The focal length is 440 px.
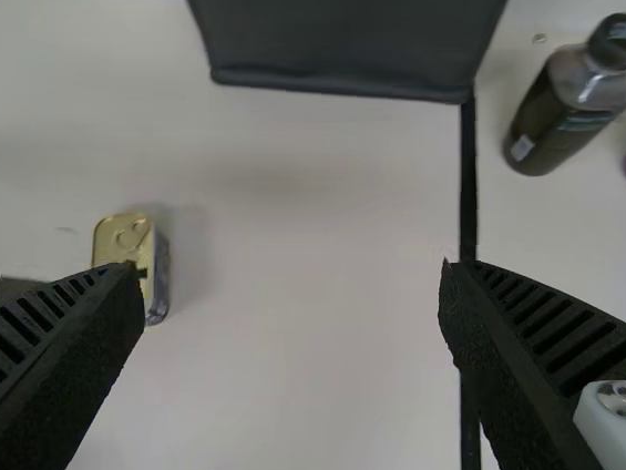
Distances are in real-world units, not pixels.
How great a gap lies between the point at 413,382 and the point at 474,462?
8.2 cm

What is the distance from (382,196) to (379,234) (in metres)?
0.04

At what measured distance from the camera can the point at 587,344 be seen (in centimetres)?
7.6

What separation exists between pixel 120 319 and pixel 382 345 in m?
0.33

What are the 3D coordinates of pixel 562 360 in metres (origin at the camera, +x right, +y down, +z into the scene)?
(0.044, 0.022, 0.075)

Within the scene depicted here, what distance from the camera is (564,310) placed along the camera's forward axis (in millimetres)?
84

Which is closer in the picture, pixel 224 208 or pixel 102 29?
pixel 224 208

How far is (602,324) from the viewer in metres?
0.08

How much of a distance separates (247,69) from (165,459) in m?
0.40

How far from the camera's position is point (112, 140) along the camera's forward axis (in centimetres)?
49.2

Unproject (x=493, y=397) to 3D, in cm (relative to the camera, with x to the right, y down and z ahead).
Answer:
(3.4, 3.1, 8.1)

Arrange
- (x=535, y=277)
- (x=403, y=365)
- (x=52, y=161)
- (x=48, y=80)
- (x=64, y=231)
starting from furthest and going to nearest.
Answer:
1. (x=48, y=80)
2. (x=52, y=161)
3. (x=64, y=231)
4. (x=535, y=277)
5. (x=403, y=365)

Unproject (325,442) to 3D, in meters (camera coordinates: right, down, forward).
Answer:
(0.011, 0.181, 0.374)

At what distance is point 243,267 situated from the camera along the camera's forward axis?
434mm

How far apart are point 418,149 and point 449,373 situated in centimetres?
23.6

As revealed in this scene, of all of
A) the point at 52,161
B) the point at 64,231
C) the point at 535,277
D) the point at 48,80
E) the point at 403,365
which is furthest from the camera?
the point at 48,80

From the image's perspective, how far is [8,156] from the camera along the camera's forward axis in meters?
0.49

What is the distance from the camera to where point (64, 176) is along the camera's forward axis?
47.8cm

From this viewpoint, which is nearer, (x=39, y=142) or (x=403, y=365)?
(x=403, y=365)

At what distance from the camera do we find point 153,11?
55.9cm

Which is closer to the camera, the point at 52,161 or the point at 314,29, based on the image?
the point at 314,29

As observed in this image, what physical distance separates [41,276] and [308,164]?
294 millimetres

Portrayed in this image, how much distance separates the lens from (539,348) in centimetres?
7.9
